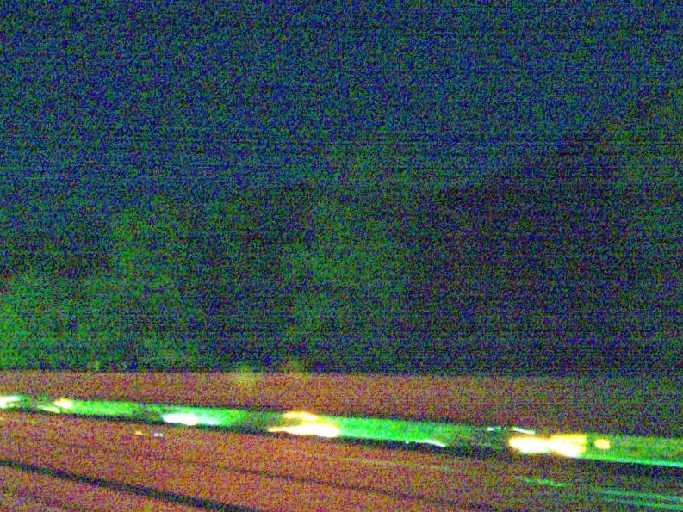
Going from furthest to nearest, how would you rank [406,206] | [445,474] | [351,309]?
[406,206] > [351,309] > [445,474]

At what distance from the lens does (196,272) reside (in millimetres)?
80180

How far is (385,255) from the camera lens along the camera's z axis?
51.6m

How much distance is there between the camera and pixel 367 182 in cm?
5530

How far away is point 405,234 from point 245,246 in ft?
67.4

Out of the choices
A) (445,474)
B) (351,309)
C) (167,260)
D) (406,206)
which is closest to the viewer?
(445,474)

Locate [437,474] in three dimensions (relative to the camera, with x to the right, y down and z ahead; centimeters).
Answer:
(231, 520, 2074)

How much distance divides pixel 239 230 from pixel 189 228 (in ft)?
18.4

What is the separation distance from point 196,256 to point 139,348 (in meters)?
13.9

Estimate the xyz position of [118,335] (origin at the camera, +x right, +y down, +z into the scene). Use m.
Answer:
(-18.29, 6.70, 77.00)

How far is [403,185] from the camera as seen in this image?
181 ft

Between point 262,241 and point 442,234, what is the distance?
1583 cm

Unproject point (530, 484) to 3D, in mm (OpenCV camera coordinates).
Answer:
(4154, 4895, 18352)

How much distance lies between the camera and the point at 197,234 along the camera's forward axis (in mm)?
81817

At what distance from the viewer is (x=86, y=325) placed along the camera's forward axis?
85.6 meters

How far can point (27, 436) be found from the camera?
36955 millimetres

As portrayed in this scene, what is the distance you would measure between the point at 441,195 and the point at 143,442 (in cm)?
3457

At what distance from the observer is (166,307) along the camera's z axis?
76.9 metres

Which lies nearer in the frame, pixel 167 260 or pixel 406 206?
pixel 406 206

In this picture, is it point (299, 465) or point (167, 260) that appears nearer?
point (299, 465)

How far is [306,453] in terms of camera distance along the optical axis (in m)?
15.0

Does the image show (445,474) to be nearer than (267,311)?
Yes

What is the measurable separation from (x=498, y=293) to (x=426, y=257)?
7.11 meters
